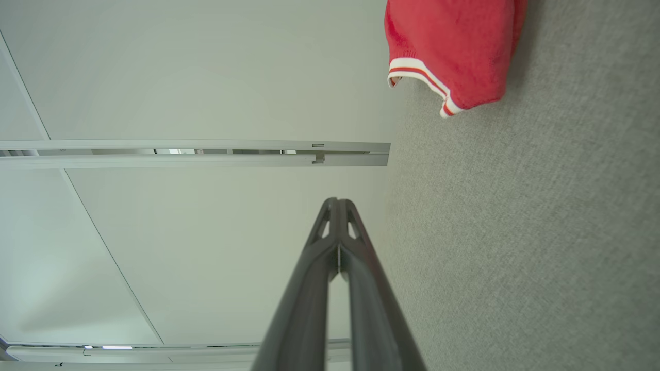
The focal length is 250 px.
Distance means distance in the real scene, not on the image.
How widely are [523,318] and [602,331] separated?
4.5 centimetres

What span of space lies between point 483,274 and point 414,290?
0.424 ft

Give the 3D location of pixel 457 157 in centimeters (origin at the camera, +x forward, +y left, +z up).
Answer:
(21.1, -10.6, 2.2)

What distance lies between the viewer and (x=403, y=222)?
330 mm

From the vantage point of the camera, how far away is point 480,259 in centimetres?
18.7

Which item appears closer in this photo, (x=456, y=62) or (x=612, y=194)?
(x=612, y=194)

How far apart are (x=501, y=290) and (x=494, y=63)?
142 millimetres

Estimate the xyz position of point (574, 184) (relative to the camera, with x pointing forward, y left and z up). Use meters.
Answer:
(0.120, -0.119, 0.000)

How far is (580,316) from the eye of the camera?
0.387 ft

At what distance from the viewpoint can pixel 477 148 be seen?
0.615 ft

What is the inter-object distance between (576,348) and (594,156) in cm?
9.5

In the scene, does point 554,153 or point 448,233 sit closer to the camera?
point 554,153

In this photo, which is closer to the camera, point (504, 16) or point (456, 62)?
point (504, 16)

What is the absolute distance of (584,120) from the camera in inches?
4.51

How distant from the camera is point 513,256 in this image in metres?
0.16

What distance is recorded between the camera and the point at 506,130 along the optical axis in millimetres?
161

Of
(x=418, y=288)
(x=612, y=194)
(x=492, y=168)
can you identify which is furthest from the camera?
(x=418, y=288)

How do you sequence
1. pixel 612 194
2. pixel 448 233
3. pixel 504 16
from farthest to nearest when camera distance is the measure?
pixel 448 233
pixel 504 16
pixel 612 194

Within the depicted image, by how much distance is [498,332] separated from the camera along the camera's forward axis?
6.70 inches

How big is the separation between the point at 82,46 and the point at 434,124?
0.71m

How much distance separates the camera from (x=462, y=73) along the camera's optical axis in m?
0.15

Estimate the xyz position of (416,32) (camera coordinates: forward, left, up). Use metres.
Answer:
(0.178, -0.061, 0.107)

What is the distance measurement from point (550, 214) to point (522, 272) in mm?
41
